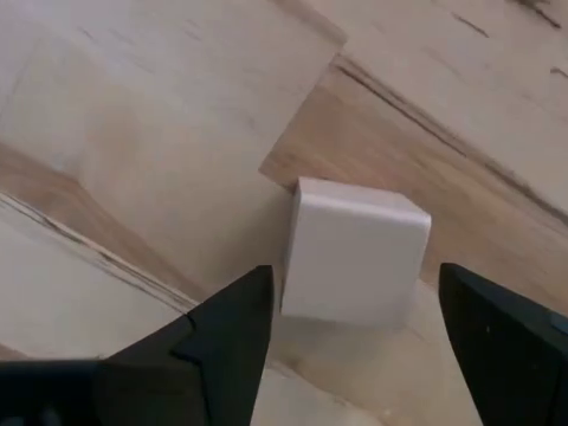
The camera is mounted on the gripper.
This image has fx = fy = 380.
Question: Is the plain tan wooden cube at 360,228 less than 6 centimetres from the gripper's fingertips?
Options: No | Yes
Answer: Yes

